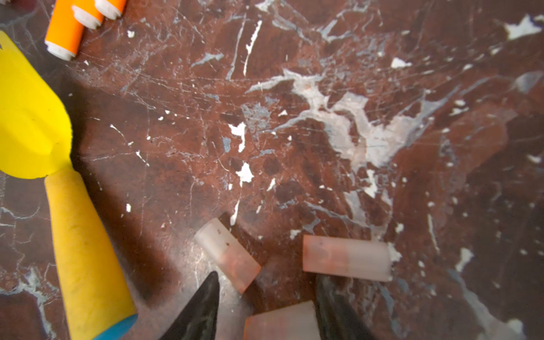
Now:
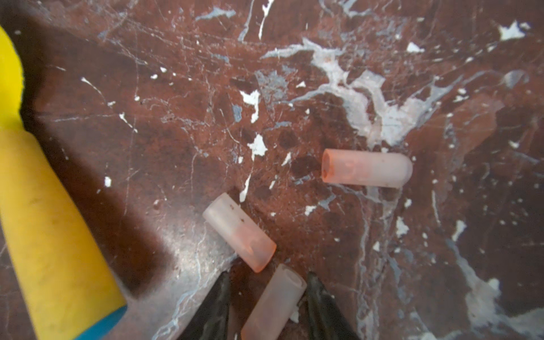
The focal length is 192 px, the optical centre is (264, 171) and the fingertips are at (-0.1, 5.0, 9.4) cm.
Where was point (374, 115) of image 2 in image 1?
[358, 137]
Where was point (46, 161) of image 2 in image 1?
[86, 192]
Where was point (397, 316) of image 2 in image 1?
out of view
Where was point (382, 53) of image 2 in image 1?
[363, 73]
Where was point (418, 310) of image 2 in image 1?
out of view
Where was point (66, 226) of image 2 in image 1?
[94, 246]
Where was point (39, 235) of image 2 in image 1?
[75, 254]
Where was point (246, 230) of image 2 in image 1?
[231, 253]
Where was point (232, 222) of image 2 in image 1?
[218, 246]
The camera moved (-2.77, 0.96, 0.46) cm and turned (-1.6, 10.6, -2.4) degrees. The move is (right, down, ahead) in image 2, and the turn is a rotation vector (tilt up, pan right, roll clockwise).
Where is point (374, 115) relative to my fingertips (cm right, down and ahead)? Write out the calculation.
Match in image 1: (358, 137)
Lens distortion: small
Corrected for the turn = (358, 137) rotated by (1.6, -10.6, 2.4) degrees = (319, 137)
Disparity in x = 319 - 374 = -55 px
Pixels from centre = 319 - 264 = 55 px
Depth = (focal length * move right - pixels from centre * move ahead) / disparity = (192 * (-2.77) - 55 * 0.46) / (-55) = (-531.84 - 25.3) / (-55) = -557.14 / (-55) = 10.1 cm
Right of the camera = (x - centre x) * depth / focal length = (374 - 264) * 10.1 / 192 = 5.8 cm
Down from the camera = (y - centre y) * depth / focal length = (115 - 171) * 10.1 / 192 = -2.9 cm
From the fingertips = (right, down, depth) - fingertips = (5.8, -2.9, 10.1) - (-0.1, 5.0, 9.4) = (5.9, -7.9, 0.7) cm
Between the fingers? no
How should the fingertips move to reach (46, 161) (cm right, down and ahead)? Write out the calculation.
Match in image 1: (86, 192)
Lens distortion: small
Corrected for the turn = (86, 192) rotated by (1.6, -10.6, 2.4) degrees = (5, 181)
Disparity in x = 5 - 46 = -41 px
Pixels from centre = 5 - 264 = -259 px
Depth = (focal length * move right - pixels from centre * move ahead) / disparity = (192 * (-2.77) - (-259) * 0.46) / (-41) = (-531.84 - (-119.14)) / (-41) = -412.7 / (-41) = 10.1 cm
Right of the camera = (x - centre x) * depth / focal length = (46 - 264) * 10.1 / 192 = -11.5 cm
Down from the camera = (y - centre y) * depth / focal length = (161 - 171) * 10.1 / 192 = -0.5 cm
From the fingertips = (right, down, depth) - fingertips = (-11.5, -0.5, 10.1) - (-0.1, 5.0, 9.4) = (-11.4, -5.5, 0.7) cm
Between the fingers? no
